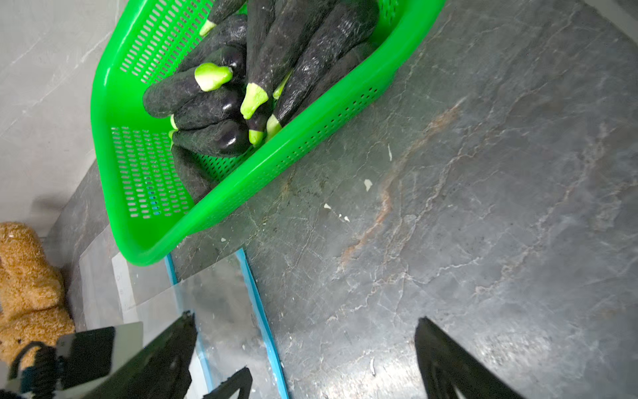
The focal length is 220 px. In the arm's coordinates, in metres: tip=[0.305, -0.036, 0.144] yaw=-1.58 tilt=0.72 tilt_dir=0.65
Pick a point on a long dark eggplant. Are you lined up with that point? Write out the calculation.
Long dark eggplant: at (302, 15)
Spot straight below the gripper: (374, 268)
Error right in the image ≈ -0.046 m
Error up in the image ≈ 0.212 m
Image right, in the arm's axes = (cos(yaw), sin(yaw)) = (cos(-1.58), sin(-1.58)) = (-0.009, -1.000)
Image up, in the arm's axes = (-sin(yaw), cos(yaw)) = (1.000, -0.009)
Move = error right × image right + error up × image up = -0.046 × (-0.009, -1.000) + 0.212 × (1.000, -0.009) = (0.212, 0.044) m
Target = tip + move = (0.305, -0.036) + (0.212, 0.044) = (0.517, 0.008) m
Length of the move = √(0.212² + 0.044²) = 0.217 m
Lined up (within 0.02 m)? 0.217 ≥ 0.02, so no
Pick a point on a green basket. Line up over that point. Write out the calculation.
Green basket: at (154, 215)
Spot straight below the gripper: (374, 268)
Error right in the image ≈ -0.259 m
Error up in the image ≈ 0.047 m
Image right, in the arm's axes = (cos(yaw), sin(yaw)) = (cos(-1.58), sin(-1.58)) = (-0.009, -1.000)
Image up, in the arm's axes = (-sin(yaw), cos(yaw)) = (1.000, -0.009)
Move = error right × image right + error up × image up = -0.259 × (-0.009, -1.000) + 0.047 × (1.000, -0.009) = (0.049, 0.259) m
Target = tip + move = (0.305, -0.036) + (0.049, 0.259) = (0.354, 0.223) m
Length of the move = √(0.049² + 0.259²) = 0.264 m
Lined up before moving (within 0.02 m)? 0.264 ≥ 0.02, so no
